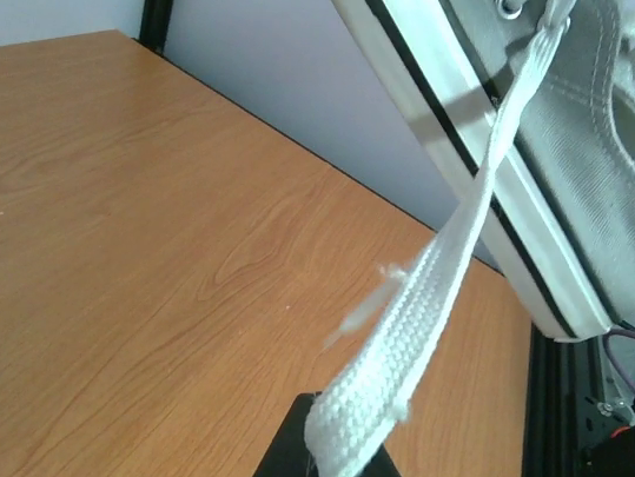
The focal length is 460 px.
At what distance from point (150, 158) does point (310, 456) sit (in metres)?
0.484

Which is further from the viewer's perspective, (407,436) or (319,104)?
(319,104)

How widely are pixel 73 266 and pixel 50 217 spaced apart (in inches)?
2.30

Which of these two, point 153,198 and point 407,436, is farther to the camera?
point 153,198

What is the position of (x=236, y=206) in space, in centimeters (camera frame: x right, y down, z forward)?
(-8.7, -3.4, 50.1)

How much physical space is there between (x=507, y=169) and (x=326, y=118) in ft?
1.891

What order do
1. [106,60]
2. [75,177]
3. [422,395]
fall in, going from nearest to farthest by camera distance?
[422,395] → [75,177] → [106,60]

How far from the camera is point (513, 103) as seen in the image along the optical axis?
0.398 feet

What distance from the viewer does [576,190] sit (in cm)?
15.2

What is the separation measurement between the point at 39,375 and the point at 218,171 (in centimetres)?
29.8

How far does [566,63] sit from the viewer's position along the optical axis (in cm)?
14.6

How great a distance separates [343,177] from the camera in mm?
635

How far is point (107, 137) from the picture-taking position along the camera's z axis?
19.65 inches

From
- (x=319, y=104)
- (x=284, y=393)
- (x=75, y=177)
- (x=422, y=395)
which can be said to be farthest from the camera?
(x=319, y=104)

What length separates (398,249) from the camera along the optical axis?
565 millimetres

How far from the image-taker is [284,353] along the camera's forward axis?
0.386 metres

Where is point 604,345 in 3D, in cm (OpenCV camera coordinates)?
(37.5, 14.0, 58.4)

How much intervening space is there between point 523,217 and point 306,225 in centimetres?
38.3

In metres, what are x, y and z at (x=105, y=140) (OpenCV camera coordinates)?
(-0.225, -0.103, 0.493)

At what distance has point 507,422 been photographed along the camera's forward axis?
428 mm

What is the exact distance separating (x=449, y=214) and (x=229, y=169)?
336mm

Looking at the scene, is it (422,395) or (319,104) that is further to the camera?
(319,104)

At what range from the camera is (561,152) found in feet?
0.492
